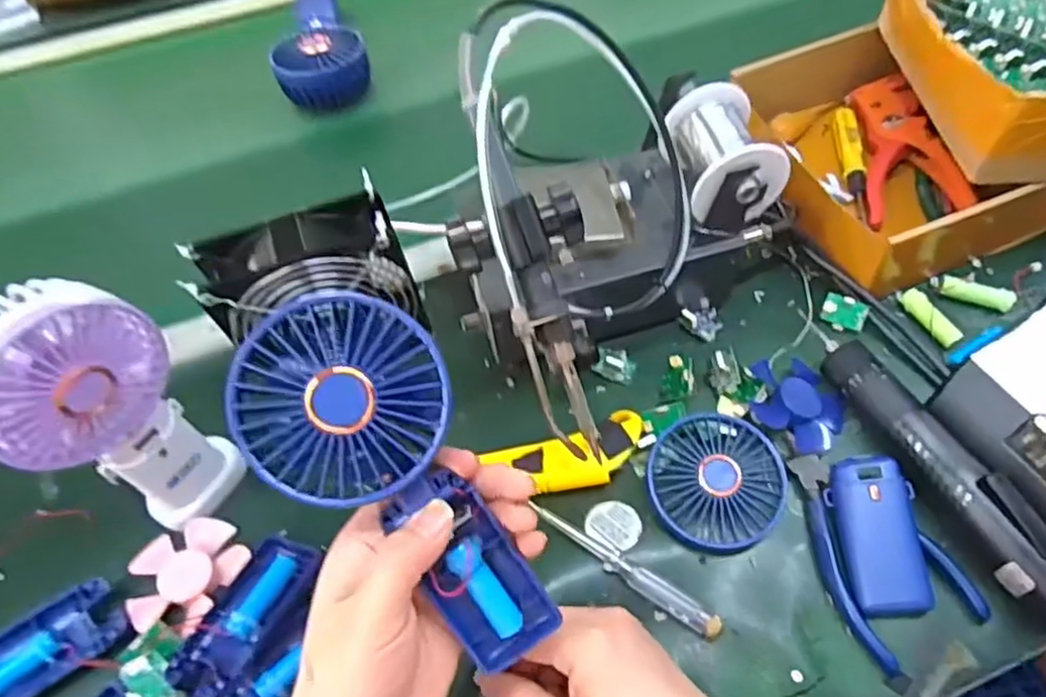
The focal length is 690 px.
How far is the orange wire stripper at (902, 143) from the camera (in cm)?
58.9
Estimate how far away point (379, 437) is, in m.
0.292
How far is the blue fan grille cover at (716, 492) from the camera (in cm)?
44.1
